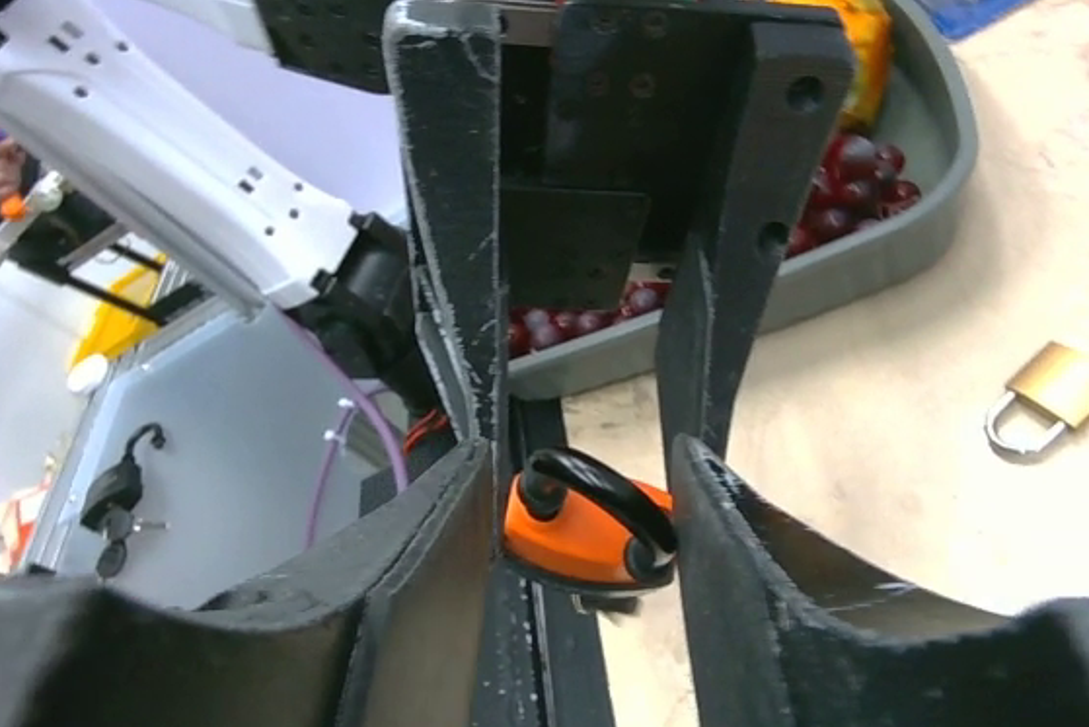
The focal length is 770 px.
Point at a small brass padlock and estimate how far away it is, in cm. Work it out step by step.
Pixel: (1062, 384)
Opposite edges: (1019, 372), (1071, 427)
Apparent span = √((1071 − 1019)² + (427 − 372)²) = 76 px
Real span ≈ 3.3 cm
Depth = focal length × real span ÷ apparent span = 770 × 3.3 ÷ 76 = 33.4 cm
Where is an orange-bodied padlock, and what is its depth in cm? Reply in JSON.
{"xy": [591, 531], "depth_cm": 16.8}
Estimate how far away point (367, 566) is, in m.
0.083
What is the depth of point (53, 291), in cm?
283.4
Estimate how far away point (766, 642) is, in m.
0.065
